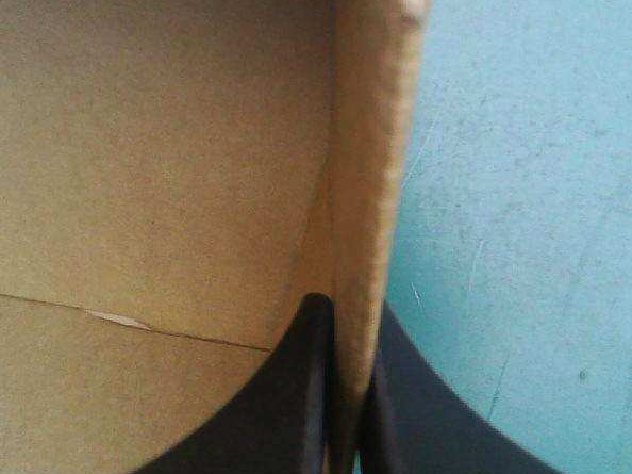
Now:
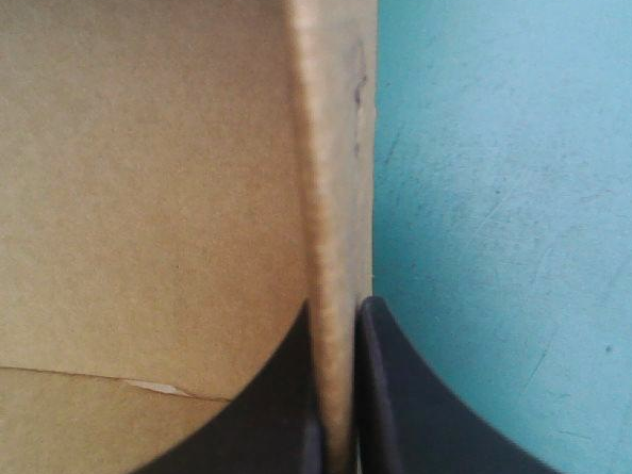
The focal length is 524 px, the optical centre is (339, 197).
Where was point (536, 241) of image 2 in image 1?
[464, 233]
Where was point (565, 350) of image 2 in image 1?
[523, 388]
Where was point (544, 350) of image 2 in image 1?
[494, 393]
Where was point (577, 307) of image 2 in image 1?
[532, 322]
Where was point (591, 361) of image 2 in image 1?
[559, 397]
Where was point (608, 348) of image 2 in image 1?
[581, 374]
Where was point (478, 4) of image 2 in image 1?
out of view
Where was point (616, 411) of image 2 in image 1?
[601, 460]
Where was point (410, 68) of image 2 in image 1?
out of view
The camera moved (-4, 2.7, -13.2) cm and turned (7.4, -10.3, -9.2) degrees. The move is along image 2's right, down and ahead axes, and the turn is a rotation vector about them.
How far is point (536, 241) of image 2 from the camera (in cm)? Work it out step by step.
Match in image 1: (464, 233)
Lens distortion: small
Without the rotation = (464, 233) rotated by (-7.4, 10.3, 9.2) degrees = (559, 336)
Shift in y = 336 - 241 = 95 px
Pixels from centre = 336 - 197 = 139 px
Depth = (focal length * move down - pixels from centre * move ahead) / shift = (524 * 2.7 - 139 * (-13.2)) / 95 = (1414.8 - (-1834.8)) / 95 = 3249.6 / 95 = 34.2 cm
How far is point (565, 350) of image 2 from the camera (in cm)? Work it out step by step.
Match in image 1: (523, 388)
Lens distortion: small
Without the rotation = (523, 388) rotated by (-7.4, 10.3, 9.2) degrees = (608, 529)
Shift in y = 529 - 350 = 179 px
Pixels from centre = 529 - 197 = 332 px
Depth = (focal length * move down - pixels from centre * move ahead) / shift = (524 * 2.7 - 332 * (-13.2)) / 179 = (1414.8 - (-4382.4)) / 179 = 5797.2 / 179 = 32.4 cm
